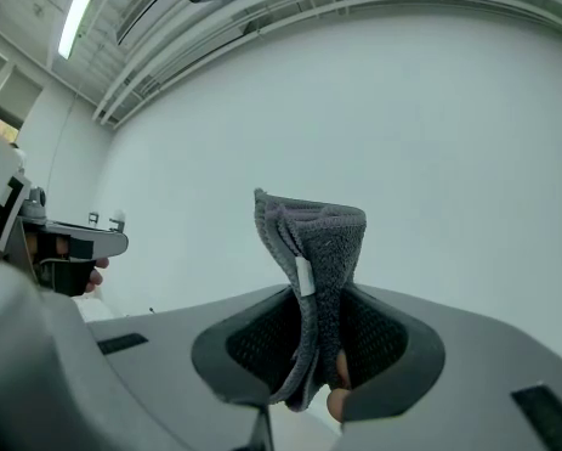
Let me know whether pixel [294, 163] is farther from the camera than 96 cm.
A) Yes
B) No
B) No
does pixel [198, 293] exceed 200 cm in distance from the camera
A) No
B) Yes
A) No
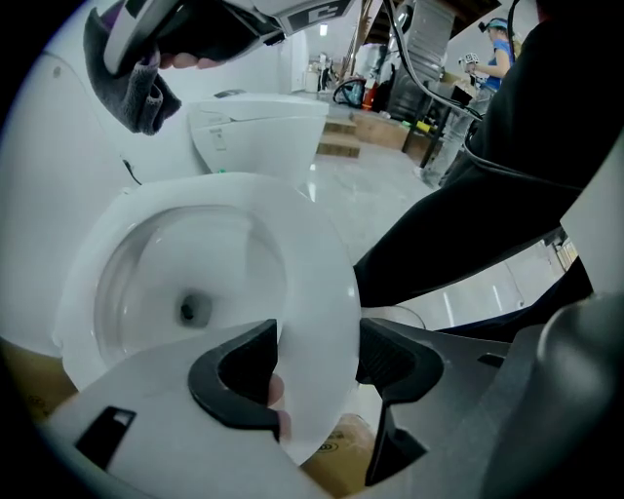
Let me know whether pixel [429, 313] is farther from the camera than 100 cm.
A) Yes
B) No
B) No
does pixel [324, 203] exceed 100 cm in distance from the camera
A) Yes
B) No
B) No
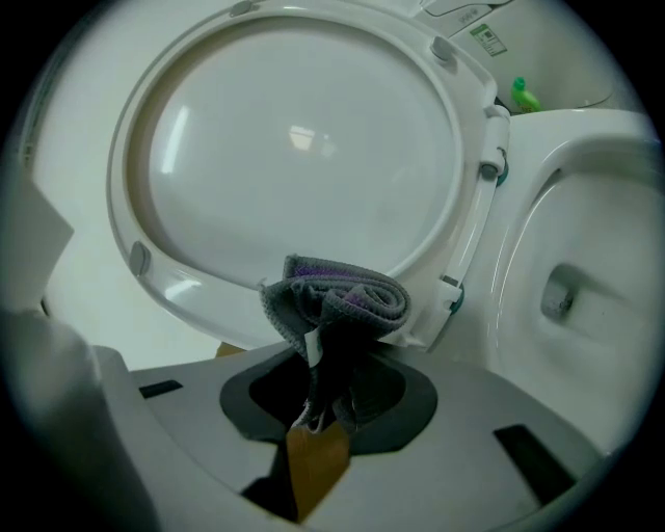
Let me know whether the toilet lid at [301, 135] is farther from the camera than 16 cm.
A) Yes
B) No
B) No
does pixel [211, 370] exceed 3 cm in distance from the camera
A) Yes
B) No
A) Yes
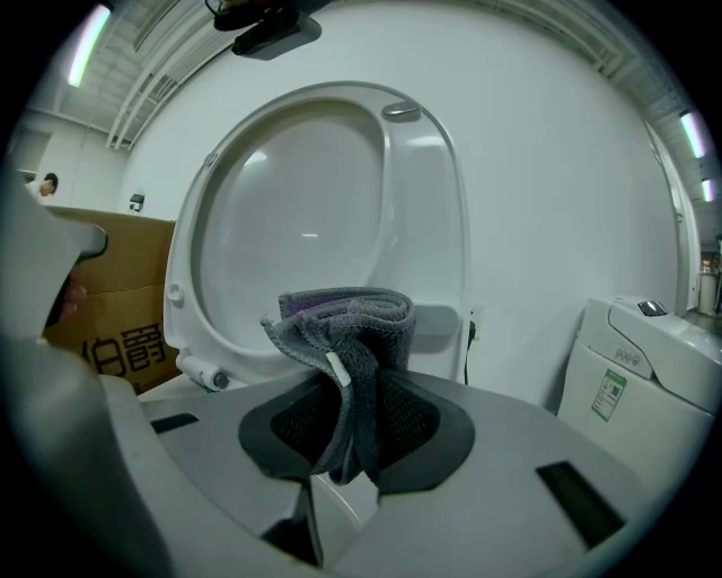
Let me know whether the cloth at [344, 334] is farther from the camera than 7 cm.
A) Yes
B) No
A) Yes
does pixel [478, 321] exceed 10 cm in distance from the camera
A) Yes
B) No
A) Yes
